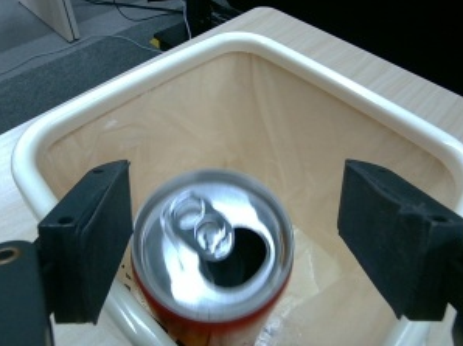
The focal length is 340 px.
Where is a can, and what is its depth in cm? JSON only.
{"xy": [212, 242], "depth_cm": 11.1}
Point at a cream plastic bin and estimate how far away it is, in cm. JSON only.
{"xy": [235, 106], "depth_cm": 23.0}
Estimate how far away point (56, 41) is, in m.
1.547
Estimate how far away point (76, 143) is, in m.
0.160
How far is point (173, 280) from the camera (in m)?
0.104
